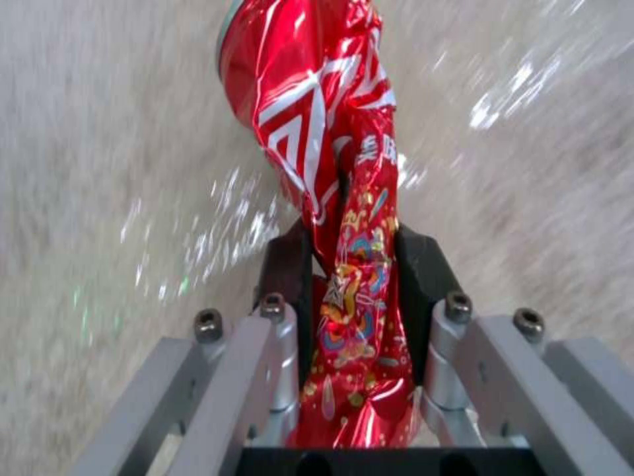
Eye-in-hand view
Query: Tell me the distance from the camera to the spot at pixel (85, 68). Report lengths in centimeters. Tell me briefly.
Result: That's 18.1 cm.
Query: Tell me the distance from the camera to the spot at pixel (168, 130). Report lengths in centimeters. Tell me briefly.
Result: That's 17.0 cm.
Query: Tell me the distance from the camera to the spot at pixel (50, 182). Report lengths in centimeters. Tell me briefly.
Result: That's 16.8 cm.
